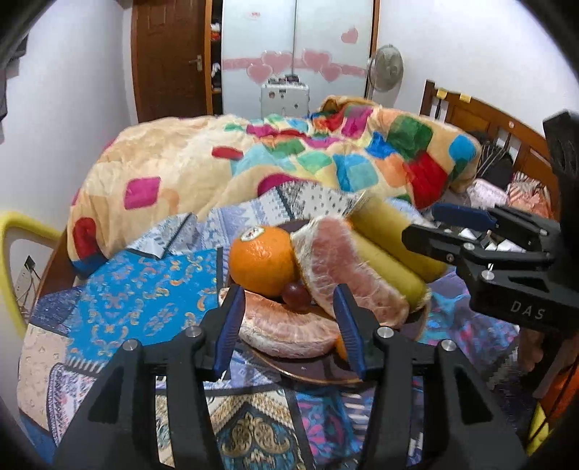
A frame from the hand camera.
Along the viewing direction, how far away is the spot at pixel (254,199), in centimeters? approximately 39.5 centimeters
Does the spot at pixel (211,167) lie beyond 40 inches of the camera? no
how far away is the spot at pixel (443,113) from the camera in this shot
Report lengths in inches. approximately 42.6 inches
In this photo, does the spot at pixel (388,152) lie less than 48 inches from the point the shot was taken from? yes
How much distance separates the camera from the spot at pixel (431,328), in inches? approximately 6.8 inches
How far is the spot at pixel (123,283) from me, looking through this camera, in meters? approximately 0.198 meters
